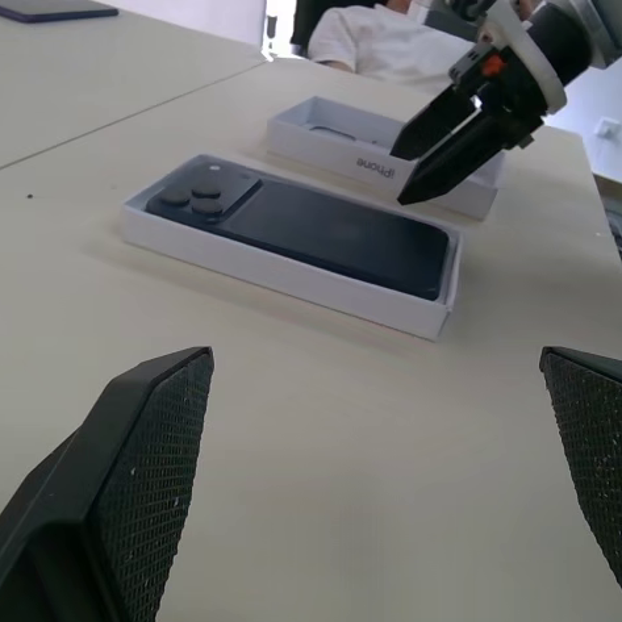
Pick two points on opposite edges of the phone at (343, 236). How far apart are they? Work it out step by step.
Actual size ≈ 16.1 cm
Edges: (169, 182), (445, 268)
Size in the image = sqrt((445 - 169)^2 + (268 - 182)^2) = 289 px
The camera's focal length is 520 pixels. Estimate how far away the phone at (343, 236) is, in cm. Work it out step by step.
Depth = focal length * actual size / size in the image = 520 * 16.1 / 289 = 29.0 cm
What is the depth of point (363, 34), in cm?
109.3
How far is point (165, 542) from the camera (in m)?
0.076
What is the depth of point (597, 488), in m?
0.082
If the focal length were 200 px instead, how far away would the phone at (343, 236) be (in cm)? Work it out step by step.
Depth = focal length * actual size / size in the image = 200 * 16.1 / 289 = 11.1 cm
